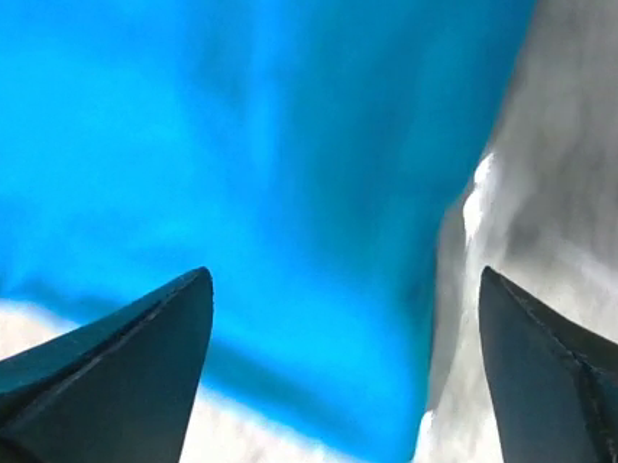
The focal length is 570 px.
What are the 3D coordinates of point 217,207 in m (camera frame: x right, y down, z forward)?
(-0.028, -0.008, 0.182)

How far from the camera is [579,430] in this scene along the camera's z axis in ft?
0.25

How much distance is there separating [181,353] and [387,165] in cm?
7.1

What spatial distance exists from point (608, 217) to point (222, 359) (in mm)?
140

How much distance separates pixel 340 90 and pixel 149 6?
0.05 metres

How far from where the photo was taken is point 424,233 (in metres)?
0.16

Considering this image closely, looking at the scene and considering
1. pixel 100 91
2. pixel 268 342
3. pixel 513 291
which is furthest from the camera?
pixel 268 342

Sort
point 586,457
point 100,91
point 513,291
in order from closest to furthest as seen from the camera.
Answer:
1. point 586,457
2. point 513,291
3. point 100,91

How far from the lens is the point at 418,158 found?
0.496ft

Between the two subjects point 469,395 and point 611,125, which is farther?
point 469,395

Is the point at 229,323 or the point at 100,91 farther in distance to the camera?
the point at 229,323

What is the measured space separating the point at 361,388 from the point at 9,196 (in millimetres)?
142

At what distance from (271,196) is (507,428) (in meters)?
0.09

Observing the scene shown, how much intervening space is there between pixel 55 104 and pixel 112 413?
12.1 centimetres

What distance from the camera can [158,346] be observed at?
0.380 feet

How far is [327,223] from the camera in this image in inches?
6.66

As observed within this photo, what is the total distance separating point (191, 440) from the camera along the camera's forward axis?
27.0cm

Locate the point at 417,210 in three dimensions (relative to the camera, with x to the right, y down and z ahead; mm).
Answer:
(31, -6, 159)

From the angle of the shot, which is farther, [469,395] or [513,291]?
[469,395]

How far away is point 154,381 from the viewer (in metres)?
0.11

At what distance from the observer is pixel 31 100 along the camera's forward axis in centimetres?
18.6

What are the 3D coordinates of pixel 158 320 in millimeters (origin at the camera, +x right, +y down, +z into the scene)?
(-29, 17, 116)

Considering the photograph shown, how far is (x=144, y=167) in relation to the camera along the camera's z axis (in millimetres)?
184
